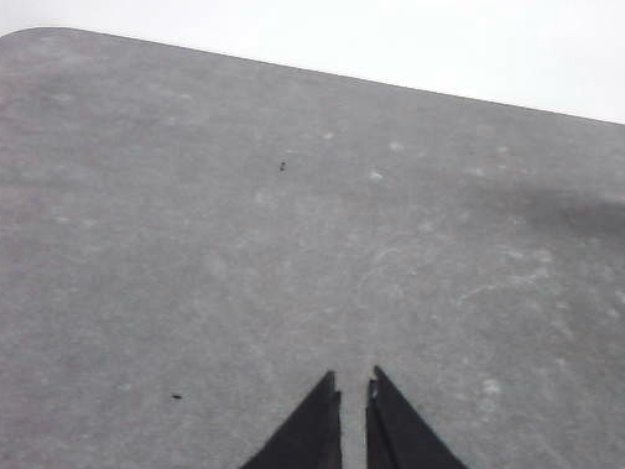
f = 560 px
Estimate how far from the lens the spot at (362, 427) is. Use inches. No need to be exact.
approximately 10 inches
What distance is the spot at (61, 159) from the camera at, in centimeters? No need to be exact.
approximately 43 centimeters
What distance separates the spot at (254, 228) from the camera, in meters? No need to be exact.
approximately 0.38 meters
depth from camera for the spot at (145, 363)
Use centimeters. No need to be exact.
approximately 27 centimeters
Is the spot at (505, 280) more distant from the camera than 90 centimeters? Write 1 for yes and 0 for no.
0
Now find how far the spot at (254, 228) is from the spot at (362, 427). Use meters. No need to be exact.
approximately 0.17 meters
